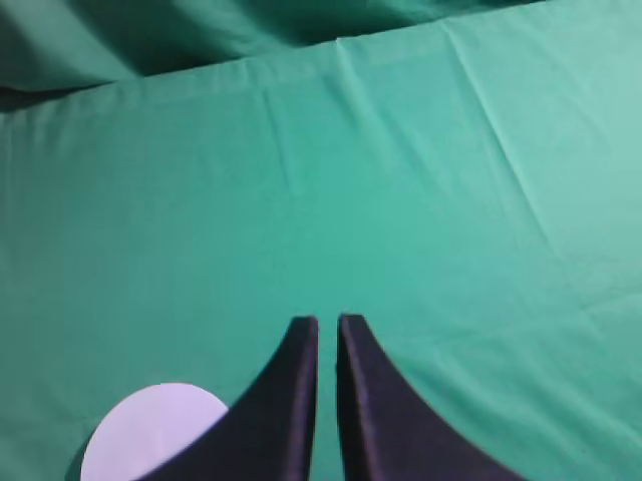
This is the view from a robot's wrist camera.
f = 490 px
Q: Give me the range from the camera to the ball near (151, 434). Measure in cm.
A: 38.4 cm
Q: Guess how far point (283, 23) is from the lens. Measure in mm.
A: 585 mm
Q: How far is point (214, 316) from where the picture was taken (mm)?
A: 436 mm
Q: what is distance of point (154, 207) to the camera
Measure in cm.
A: 48.9 cm
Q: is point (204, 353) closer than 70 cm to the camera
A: yes
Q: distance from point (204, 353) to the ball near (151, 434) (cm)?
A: 7.1 cm
